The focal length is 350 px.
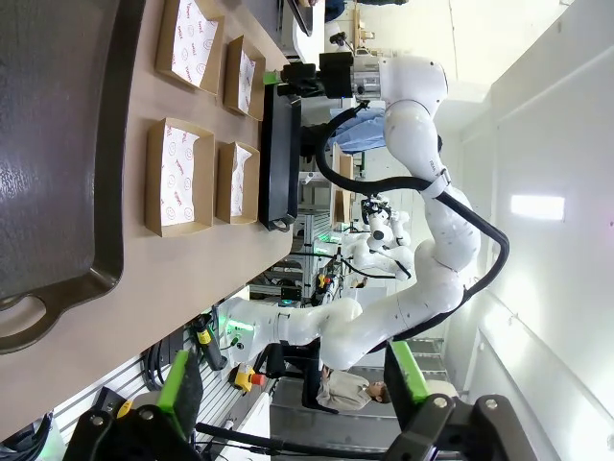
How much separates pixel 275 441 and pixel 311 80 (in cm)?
70.4

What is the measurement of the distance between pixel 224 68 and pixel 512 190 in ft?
11.366

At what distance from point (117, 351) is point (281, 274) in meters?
2.471

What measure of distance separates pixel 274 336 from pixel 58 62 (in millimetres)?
900

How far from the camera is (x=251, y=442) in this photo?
0.616 m

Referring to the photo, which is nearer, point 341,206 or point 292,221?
point 292,221

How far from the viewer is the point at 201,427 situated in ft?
2.114

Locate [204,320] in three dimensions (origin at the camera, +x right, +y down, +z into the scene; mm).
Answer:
(-251, 210, 812)

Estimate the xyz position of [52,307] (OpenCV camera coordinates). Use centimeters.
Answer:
(-21.5, 6.1, 23.3)

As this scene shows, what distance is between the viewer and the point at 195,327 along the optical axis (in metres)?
0.798

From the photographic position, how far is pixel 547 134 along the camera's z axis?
2.375 metres

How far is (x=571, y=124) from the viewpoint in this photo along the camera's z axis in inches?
77.63

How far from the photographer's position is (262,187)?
79.5 centimetres

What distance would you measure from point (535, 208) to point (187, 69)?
123.06 inches

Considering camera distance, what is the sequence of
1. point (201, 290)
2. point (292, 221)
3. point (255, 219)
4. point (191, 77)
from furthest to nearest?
1. point (292, 221)
2. point (255, 219)
3. point (201, 290)
4. point (191, 77)

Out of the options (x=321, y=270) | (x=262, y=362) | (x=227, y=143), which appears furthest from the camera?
(x=321, y=270)

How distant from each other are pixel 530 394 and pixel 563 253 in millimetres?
1238

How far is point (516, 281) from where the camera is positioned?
2.973m

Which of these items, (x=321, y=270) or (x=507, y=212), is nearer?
(x=321, y=270)

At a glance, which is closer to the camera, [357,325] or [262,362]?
[357,325]

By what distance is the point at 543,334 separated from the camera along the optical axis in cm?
230.6

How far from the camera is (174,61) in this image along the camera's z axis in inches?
15.96

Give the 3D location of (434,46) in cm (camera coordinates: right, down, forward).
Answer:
(170.8, -252.3, 396.2)
